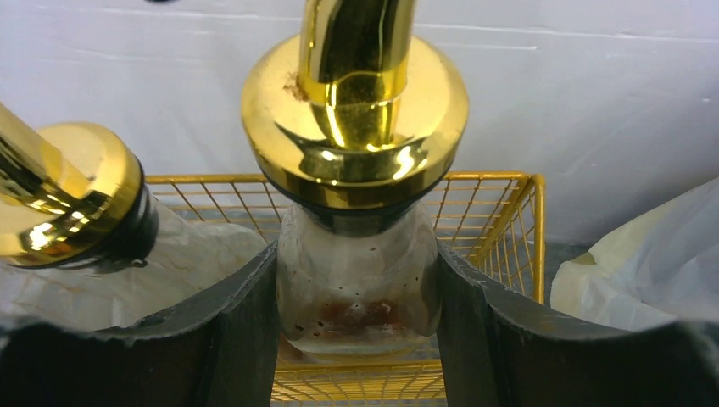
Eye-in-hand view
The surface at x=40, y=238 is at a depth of 7.4 centimeters.
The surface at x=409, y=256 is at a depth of 10.6 centimeters.
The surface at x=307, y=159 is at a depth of 6.8 centimeters.
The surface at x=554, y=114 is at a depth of 25.1 centimeters.
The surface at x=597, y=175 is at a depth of 30.0 centimeters.
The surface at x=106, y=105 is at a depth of 29.9 centimeters.
